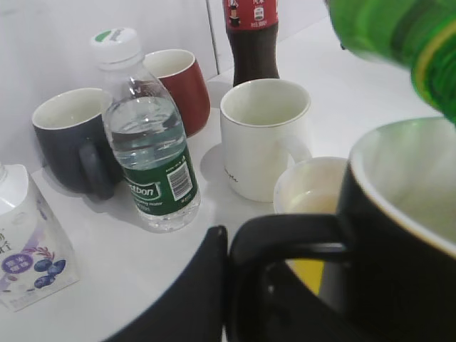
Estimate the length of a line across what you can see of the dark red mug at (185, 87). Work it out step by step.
Real span ~ 10.4 cm
Edges: (163, 49), (206, 121)
Span in the image = sqrt((206 - 163)**2 + (121 - 49)**2) = 84 px
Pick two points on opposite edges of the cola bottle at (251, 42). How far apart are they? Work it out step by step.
Real span ~ 5.3 cm
Edges: (229, 43), (276, 41)
Span in the image = sqrt((276 - 229)**2 + (43 - 41)**2) = 47 px
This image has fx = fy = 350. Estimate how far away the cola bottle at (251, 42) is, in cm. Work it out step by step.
Depth = focal length * real span / span in the image = 350 * 5.3 / 47 = 39.5 cm
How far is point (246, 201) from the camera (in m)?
0.335
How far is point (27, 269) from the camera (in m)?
0.259
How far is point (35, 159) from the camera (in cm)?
41.7
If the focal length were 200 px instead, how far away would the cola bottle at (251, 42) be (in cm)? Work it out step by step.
Depth = focal length * real span / span in the image = 200 * 5.3 / 47 = 22.6 cm
